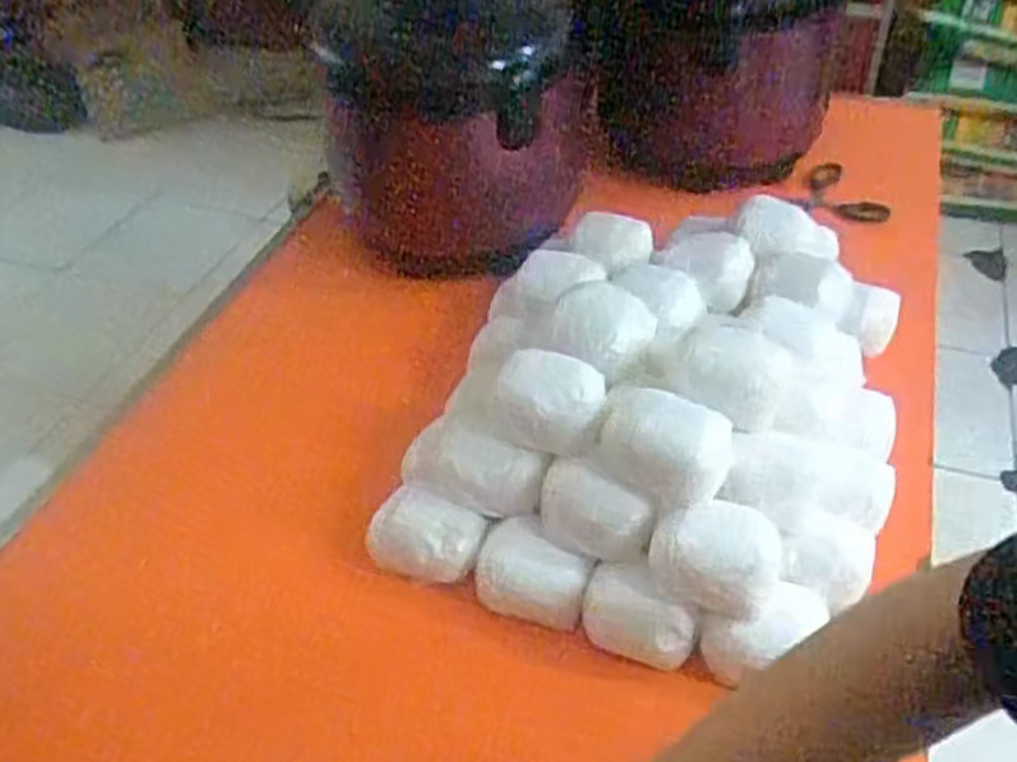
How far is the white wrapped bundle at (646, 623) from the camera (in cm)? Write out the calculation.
Endpoints: (581, 616), (698, 616)
Actual size ≈ 7.4 cm
Size in pixels = 698 - 581 = 117 px
Focal length ≈ 900 px
Distance from the camera = focal length · actual size / size in pixels = 900 · 7.4 / 117 = 56.9 cm
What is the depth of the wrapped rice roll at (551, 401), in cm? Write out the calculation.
Endpoints: (496, 396), (606, 396)
Actual size ≈ 7.3 cm
Size in pixels = 606 - 496 = 110 px
Distance from the camera = focal length · actual size / size in pixels = 900 · 7.3 / 110 = 59.7 cm
